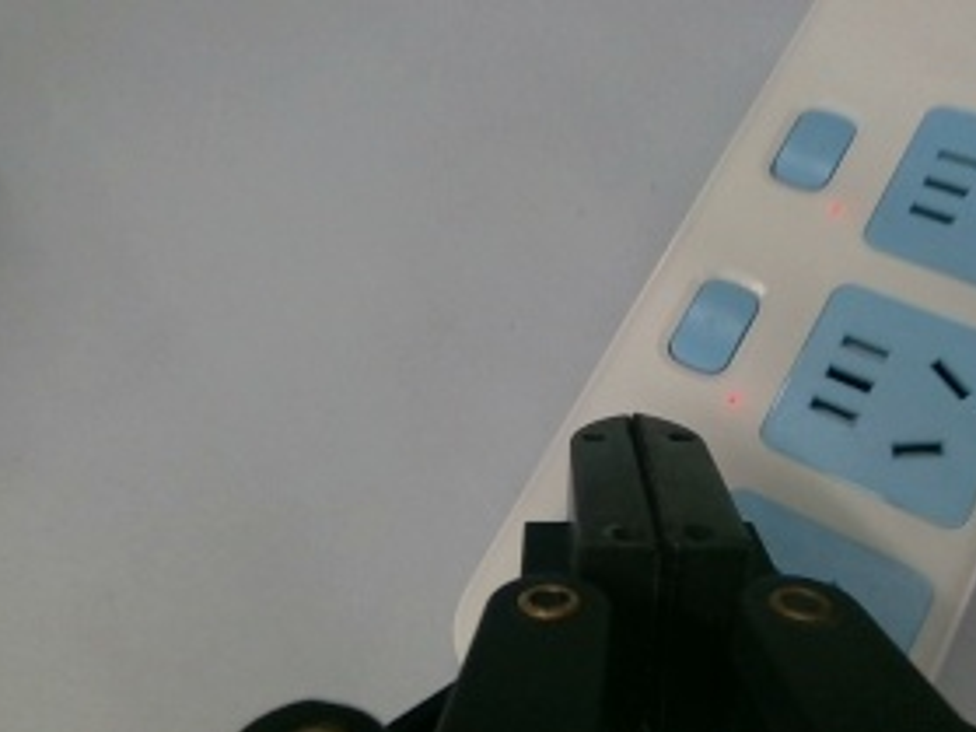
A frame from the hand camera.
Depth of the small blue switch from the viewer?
13.7cm

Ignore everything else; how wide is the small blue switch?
1.1cm

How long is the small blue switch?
1.8cm

